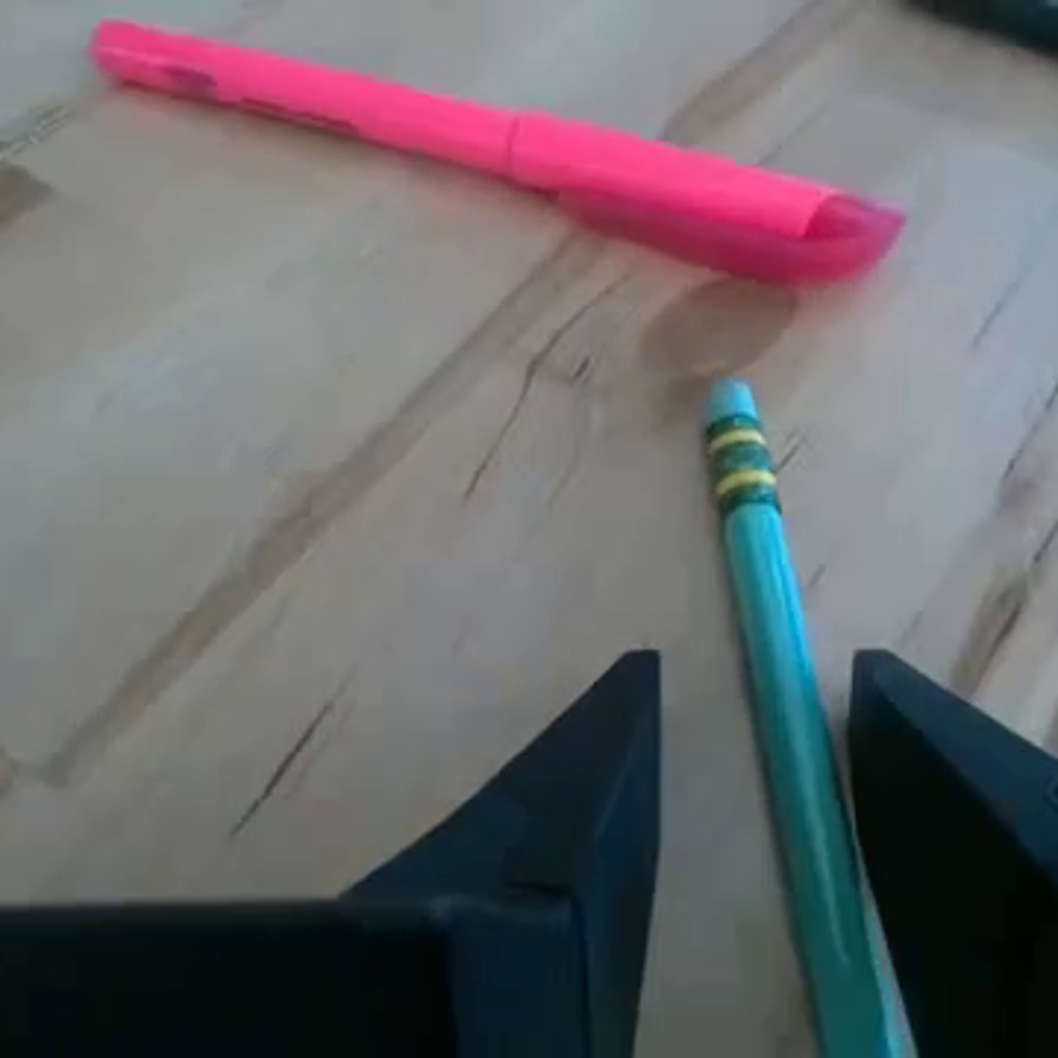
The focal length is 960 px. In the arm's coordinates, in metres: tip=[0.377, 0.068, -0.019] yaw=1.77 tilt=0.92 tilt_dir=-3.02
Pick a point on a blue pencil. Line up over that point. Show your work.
Blue pencil: pixel (789, 709)
Going straight down, the gripper lands at: (750, 694)
Offset right in the picture: about 0.003 m
Offset up in the picture: about -0.004 m
Picture right, in the arm's axes = (cos(yaw), sin(yaw)) = (cos(1.77), sin(1.77)) = (-0.198, 0.980)
Picture up, in the arm's axes = (-sin(yaw), cos(yaw)) = (-0.980, -0.198)
Move = offset right * picture right + offset up * picture up = 0.003 * (-0.198, 0.980) + (-0.004) * (-0.980, -0.198) = (0.003, 0.004) m
Target = tip + move = (0.377, 0.068) + (0.003, 0.004) = (0.380, 0.072) m
Distance to move = sqrt(0.003^2 + 0.004^2) = 0.005 m
Lined up already (within 0.02 m)? 0.005 < 0.02, so yes
